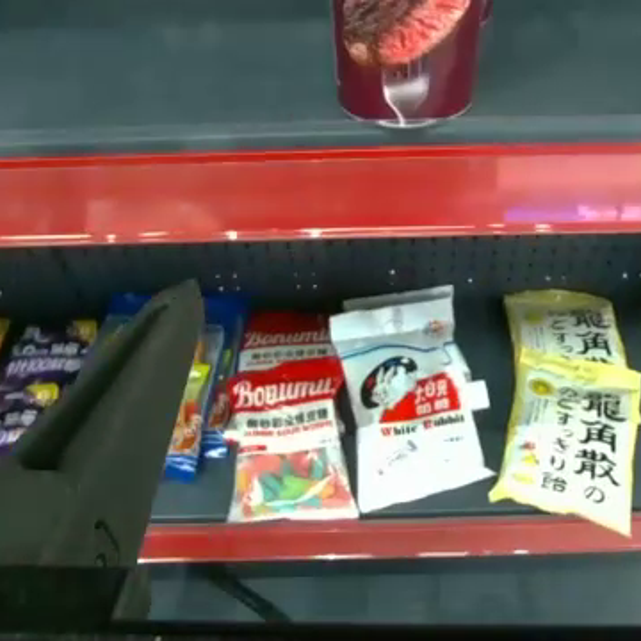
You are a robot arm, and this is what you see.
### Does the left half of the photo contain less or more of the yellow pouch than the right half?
less

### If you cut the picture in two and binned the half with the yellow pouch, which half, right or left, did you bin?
right

